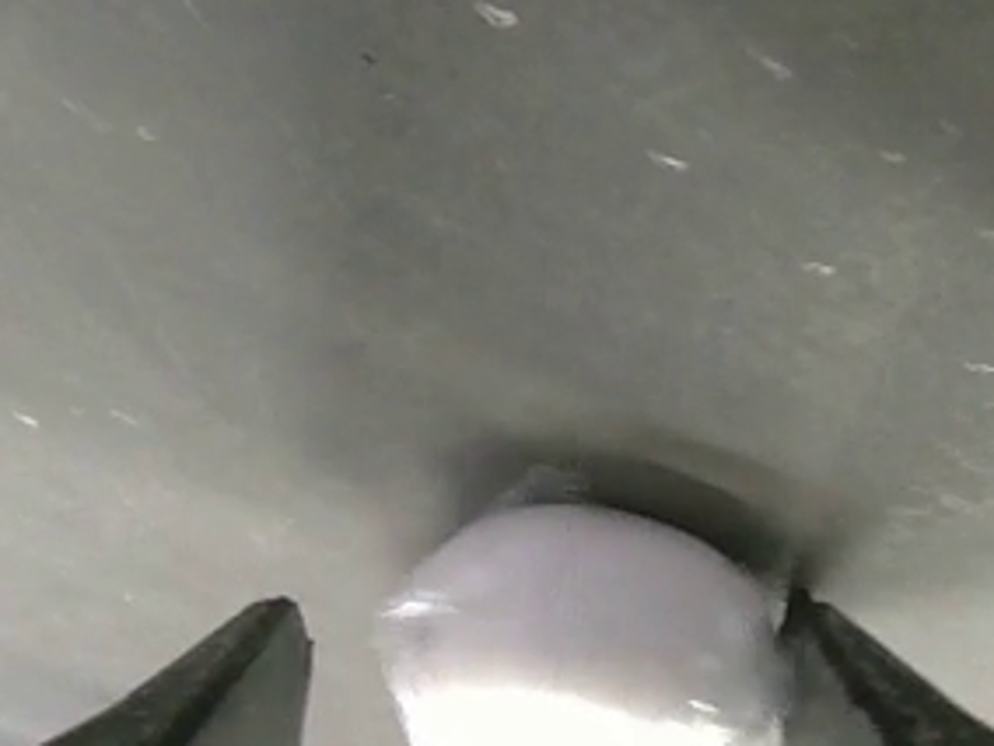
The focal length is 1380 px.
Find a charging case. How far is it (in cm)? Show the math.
Position in the image: (586, 684)
Edge pixels: (380, 650), (780, 700)
Size in pixels = √((780 - 380)² + (700 - 650)²) = 403 px
Real size ≈ 4.1 cm
Depth = focal length · real size / size in pixels = 1380 · 4.1 / 403 = 14.0 cm
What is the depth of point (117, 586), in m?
0.209
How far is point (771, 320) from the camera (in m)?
0.106
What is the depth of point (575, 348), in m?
0.117
